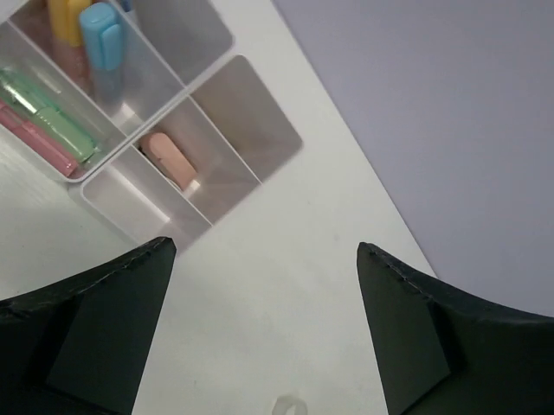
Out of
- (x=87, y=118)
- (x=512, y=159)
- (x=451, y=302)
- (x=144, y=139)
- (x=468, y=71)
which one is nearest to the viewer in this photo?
(x=451, y=302)

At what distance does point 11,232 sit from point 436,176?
20.55 inches

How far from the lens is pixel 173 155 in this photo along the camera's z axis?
315mm

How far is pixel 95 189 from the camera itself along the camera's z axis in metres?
0.307

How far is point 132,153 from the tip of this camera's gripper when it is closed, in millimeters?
161

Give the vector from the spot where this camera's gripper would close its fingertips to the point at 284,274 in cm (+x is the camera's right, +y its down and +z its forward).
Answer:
(1.6, 7.0, 31.2)

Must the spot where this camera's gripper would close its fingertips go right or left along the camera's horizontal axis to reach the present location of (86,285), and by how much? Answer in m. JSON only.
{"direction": "left", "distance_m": 0.045}

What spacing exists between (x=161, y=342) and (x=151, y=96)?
0.247 m

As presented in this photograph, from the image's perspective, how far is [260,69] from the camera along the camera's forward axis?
0.424 metres

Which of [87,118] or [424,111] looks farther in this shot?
[424,111]

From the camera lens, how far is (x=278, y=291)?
1.497 feet

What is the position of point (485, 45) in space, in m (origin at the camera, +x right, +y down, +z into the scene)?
(0.210, -0.167, 0.339)

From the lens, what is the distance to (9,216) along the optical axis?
0.272 meters

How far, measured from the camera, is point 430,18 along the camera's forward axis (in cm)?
34.7

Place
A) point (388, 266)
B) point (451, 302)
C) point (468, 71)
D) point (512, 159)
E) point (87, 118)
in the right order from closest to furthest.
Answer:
point (451, 302) < point (388, 266) < point (87, 118) < point (468, 71) < point (512, 159)

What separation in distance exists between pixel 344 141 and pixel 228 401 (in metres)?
0.397

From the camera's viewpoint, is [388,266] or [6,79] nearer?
[388,266]

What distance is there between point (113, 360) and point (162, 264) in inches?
1.77

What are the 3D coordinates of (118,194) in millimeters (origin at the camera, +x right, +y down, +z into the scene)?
(-150, -15, 320)

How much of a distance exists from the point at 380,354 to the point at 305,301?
0.383 meters

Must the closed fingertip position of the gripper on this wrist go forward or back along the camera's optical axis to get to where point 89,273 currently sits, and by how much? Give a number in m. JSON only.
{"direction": "back", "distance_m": 0.048}

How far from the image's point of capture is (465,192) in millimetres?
507

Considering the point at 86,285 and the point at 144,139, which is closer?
the point at 86,285

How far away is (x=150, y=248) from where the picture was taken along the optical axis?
0.420ft

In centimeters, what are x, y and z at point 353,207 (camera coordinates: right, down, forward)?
(12.4, -0.4, 55.1)

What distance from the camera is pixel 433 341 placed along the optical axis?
0.077 m

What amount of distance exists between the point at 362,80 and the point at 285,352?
0.384 m
